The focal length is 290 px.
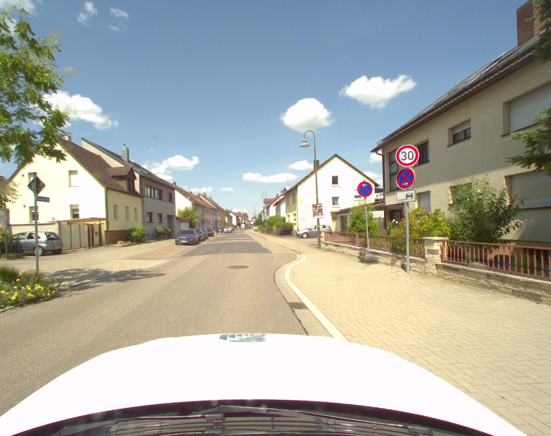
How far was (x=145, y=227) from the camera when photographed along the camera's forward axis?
32.6 metres

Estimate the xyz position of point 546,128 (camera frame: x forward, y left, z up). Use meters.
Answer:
(6.09, -4.95, 1.63)

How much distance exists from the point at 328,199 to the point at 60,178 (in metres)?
30.2

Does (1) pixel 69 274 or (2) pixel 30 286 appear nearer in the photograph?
(2) pixel 30 286

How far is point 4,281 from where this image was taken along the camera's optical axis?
20.2ft

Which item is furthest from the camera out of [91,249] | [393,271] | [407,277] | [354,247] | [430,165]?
[91,249]

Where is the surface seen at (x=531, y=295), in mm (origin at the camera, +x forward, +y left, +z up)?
(5617, -4388, -1342)

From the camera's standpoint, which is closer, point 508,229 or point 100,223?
point 508,229

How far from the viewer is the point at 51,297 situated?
6.18 meters

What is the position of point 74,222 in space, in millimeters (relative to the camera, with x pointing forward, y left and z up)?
(22643, 17386, -376)

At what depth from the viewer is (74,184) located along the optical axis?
23.2 m

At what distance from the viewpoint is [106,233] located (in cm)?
2341

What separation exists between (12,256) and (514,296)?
19583 mm

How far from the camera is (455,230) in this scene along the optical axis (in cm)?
1040

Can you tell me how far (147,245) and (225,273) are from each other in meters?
18.7

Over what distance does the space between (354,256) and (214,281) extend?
720 centimetres

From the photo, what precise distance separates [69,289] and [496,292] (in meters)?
10.3

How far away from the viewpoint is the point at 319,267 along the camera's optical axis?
1037cm

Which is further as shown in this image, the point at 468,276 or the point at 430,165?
the point at 430,165

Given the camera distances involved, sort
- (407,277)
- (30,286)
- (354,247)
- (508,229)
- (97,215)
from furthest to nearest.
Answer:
1. (97,215)
2. (354,247)
3. (508,229)
4. (407,277)
5. (30,286)

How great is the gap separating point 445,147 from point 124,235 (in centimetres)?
2669

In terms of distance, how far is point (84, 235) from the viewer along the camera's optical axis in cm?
2011

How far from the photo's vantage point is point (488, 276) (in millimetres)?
6469
